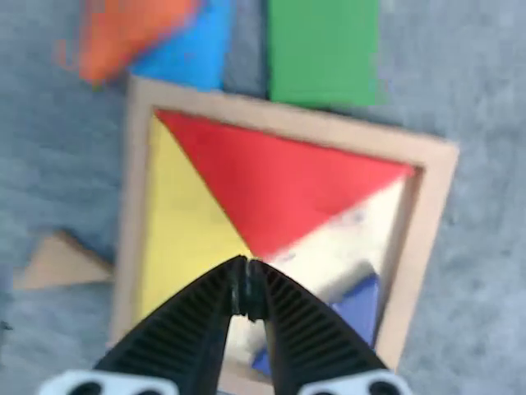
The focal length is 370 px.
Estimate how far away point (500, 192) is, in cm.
13.6
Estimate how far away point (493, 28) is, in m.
0.12
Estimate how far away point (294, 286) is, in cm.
10.8
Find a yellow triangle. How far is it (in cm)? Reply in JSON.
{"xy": [177, 235], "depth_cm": 15.1}
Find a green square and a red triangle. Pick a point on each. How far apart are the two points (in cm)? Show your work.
Green square: pixel (323, 48), depth ~ 12.6 cm
Red triangle: pixel (279, 188), depth ~ 13.9 cm
Difference across the image ~ 4.9 cm
Depth difference = 13.9 - 12.6 = 1.3 cm
Distance = sqrt(difference across the image**2 + depth difference**2) = sqrt(4.9**2 + 1.3**2) = 5.1 cm
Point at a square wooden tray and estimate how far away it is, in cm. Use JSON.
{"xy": [288, 121], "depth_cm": 13.4}
